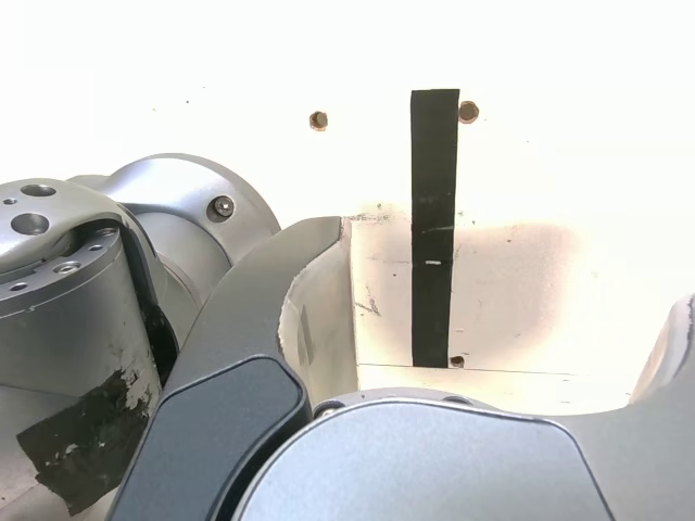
Question: Planning a pinch grasp: is the straight black strip narrower than the 3 cm finger gap? Write 1 for yes and 0 for no.
Answer: 1

